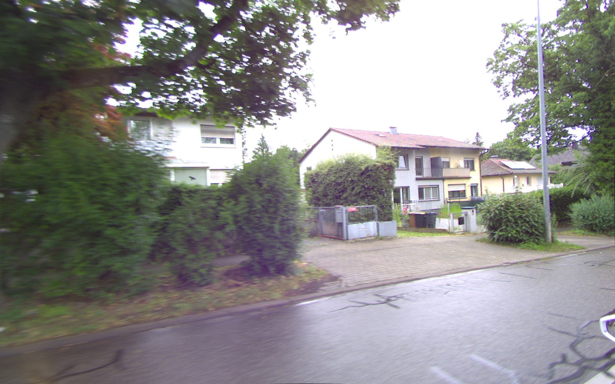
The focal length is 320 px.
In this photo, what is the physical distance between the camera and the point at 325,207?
1477cm

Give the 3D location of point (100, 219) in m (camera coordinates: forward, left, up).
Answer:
(4.38, 2.91, -0.34)

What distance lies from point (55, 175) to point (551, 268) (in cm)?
947

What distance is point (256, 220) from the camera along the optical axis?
596cm

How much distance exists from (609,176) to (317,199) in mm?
14105

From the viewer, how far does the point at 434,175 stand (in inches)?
1214

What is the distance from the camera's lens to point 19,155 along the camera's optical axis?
16.4ft

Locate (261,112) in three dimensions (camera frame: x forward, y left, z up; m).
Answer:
(6.47, 1.00, 1.61)

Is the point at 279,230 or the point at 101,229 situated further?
the point at 279,230

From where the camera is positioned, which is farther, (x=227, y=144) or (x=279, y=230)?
(x=227, y=144)

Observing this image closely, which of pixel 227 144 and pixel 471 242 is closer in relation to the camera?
pixel 471 242

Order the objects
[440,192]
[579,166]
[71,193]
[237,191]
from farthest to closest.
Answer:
[440,192]
[579,166]
[237,191]
[71,193]

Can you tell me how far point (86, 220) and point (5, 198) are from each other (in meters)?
1.65

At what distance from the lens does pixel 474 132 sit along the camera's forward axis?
69666 mm

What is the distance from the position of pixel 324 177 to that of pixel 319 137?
67.0ft

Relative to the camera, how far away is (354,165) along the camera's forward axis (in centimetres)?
1271

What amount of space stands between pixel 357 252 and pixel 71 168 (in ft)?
21.7

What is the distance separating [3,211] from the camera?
184 inches

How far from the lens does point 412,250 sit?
358 inches

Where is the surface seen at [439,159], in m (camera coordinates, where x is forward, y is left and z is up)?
(31.34, -12.90, 3.34)

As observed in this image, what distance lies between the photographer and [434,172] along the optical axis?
101ft

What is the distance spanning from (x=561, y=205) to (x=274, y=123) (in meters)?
20.6

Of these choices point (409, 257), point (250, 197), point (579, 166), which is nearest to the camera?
point (250, 197)
